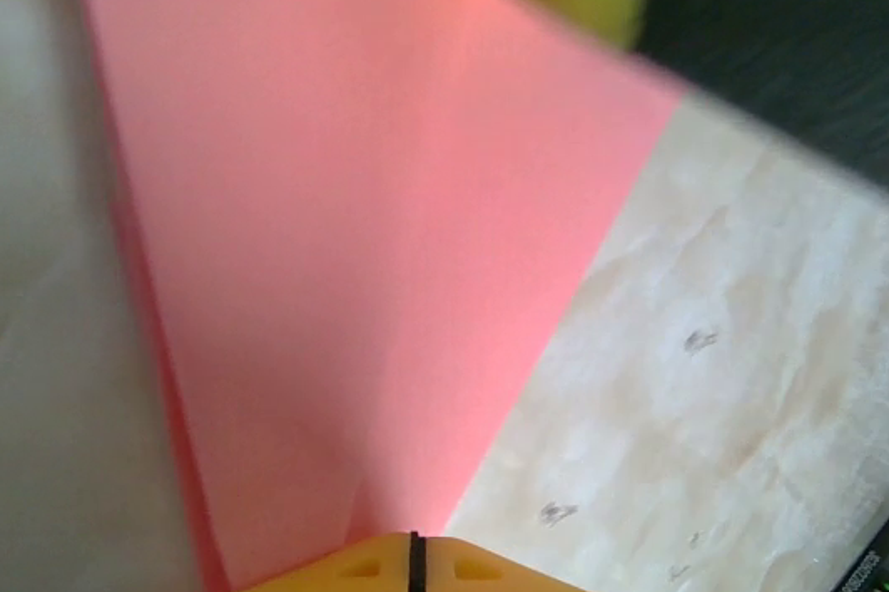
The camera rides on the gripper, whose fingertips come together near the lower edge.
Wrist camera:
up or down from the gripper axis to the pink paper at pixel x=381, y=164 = up
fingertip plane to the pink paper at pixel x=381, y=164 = 1cm
